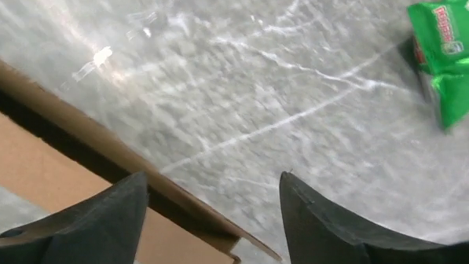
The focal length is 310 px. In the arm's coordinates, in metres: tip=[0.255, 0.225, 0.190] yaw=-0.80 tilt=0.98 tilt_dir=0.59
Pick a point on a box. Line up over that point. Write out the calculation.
Box: at (31, 143)
Going straight down, the gripper lands at: (176, 172)
Gap right in the image ≈ -0.088 m
Gap up in the image ≈ 0.017 m
Image right, in the arm's axes = (cos(yaw), sin(yaw)) = (cos(-0.80), sin(-0.80)) = (0.697, -0.717)
Image up, in the arm's axes = (-sin(yaw), cos(yaw)) = (0.717, 0.697)
Move = gap right · image right + gap up · image up = -0.088 · (0.697, -0.717) + 0.017 · (0.717, 0.697) = (-0.049, 0.075) m
Target = tip + move = (0.255, 0.225) + (-0.049, 0.075) = (0.206, 0.300) m
Distance to move = √((-0.049)² + 0.075²) = 0.090 m
Lined up before moving (within 0.02 m)? 0.090 ≥ 0.02, so no
